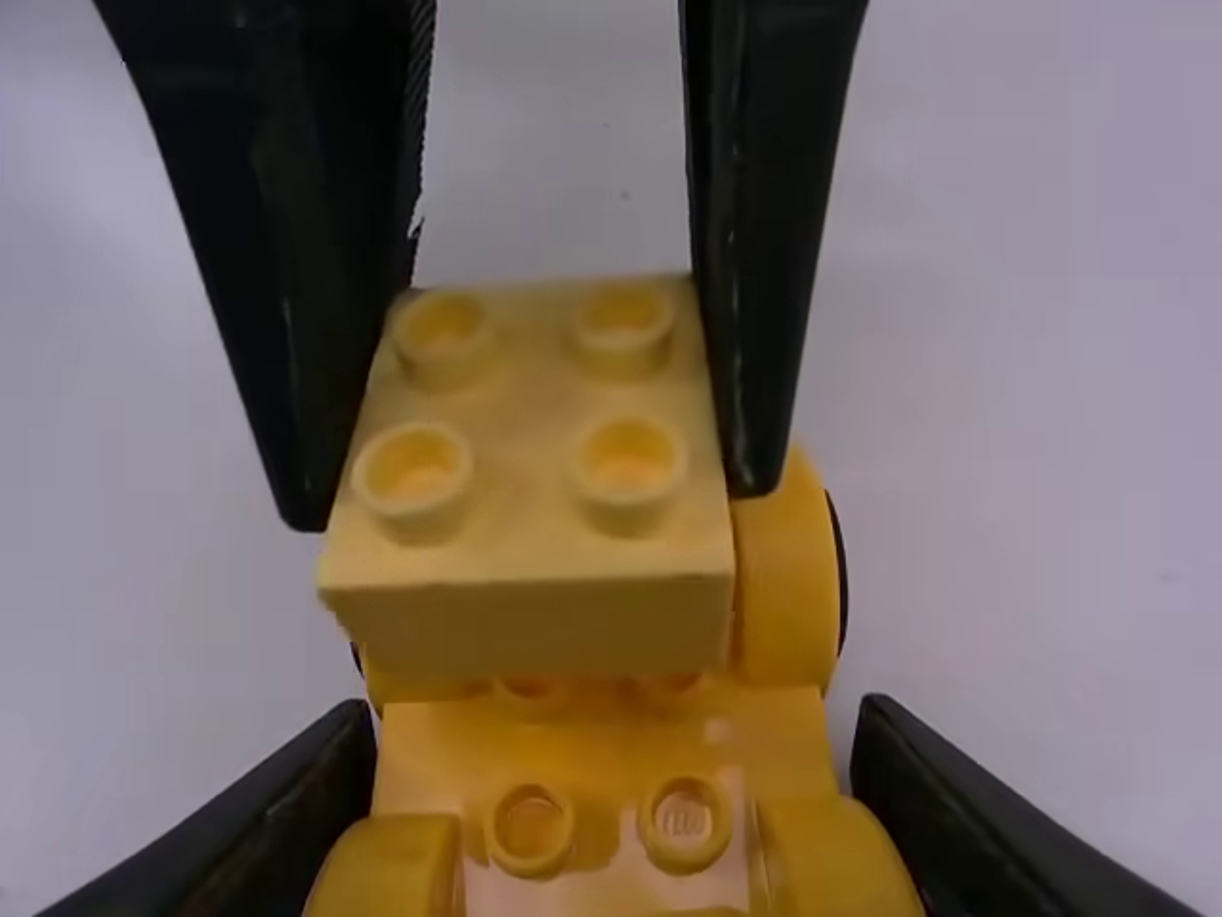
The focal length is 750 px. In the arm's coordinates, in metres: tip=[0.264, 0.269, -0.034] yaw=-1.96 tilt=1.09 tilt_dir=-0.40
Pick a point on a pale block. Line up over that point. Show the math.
Pale block: at (526, 430)
Spot straight below the gripper: (618, 742)
Offset right in the picture ≈ -0.010 m
Offset up in the picture ≈ 0.016 m
Picture right, in the arm's axes = (cos(yaw), sin(yaw)) = (cos(-1.96), sin(-1.96)) = (-0.379, -0.925)
Picture up, in the arm's axes = (-sin(yaw), cos(yaw)) = (0.925, -0.379)
Move = offset right × picture right + offset up × picture up = -0.010 × (-0.379, -0.925) + 0.016 × (0.925, -0.379) = (0.019, 0.003) m
New position = tip + move = (0.264, 0.269) + (0.019, 0.003) = (0.283, 0.272) m
Length of the move = √(0.019² + 0.003²) = 0.019 m
Lined up to begin with (within 0.02 m)? 0.019 < 0.02, so yes
